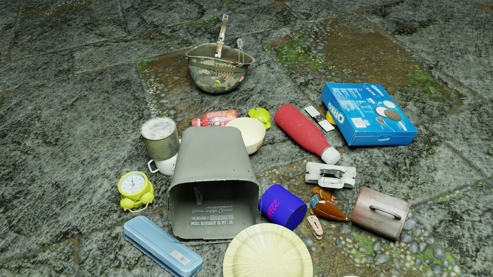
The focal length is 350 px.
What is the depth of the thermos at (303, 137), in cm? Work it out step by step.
Edge pixels: (278, 108), (337, 162)
Real size across the view: about 22.4 cm
Apparent size = sqrt((337 - 278)^2 + (162 - 108)^2) = 80 px
Depth = focal length * real size / apparent size = 350 * 22.4 / 80 = 98.0 cm
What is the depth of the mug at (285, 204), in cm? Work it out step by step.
Edge pixels: (262, 194), (301, 220)
Real size across the view: about 11.1 cm
Apparent size = sqrt((301 - 262)^2 + (220 - 194)^2) = 47 px
Depth = focal length * real size / apparent size = 350 * 11.1 / 47 = 82.7 cm
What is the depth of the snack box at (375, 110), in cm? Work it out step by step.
Edge pixels: (324, 85), (416, 134)
Real size across the view: about 30.7 cm
Apparent size = sqrt((416 - 324)^2 + (134 - 85)^2) = 104 px
Depth = focal length * real size / apparent size = 350 * 30.7 / 104 = 103.3 cm
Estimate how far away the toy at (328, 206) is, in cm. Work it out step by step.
Edge pixels: (313, 188), (350, 219)
Real size across the view: about 11.6 cm
Apparent size = sqrt((350 - 313)^2 + (219 - 188)^2) = 48 px
Depth = focal length * real size / apparent size = 350 * 11.6 / 48 = 84.6 cm
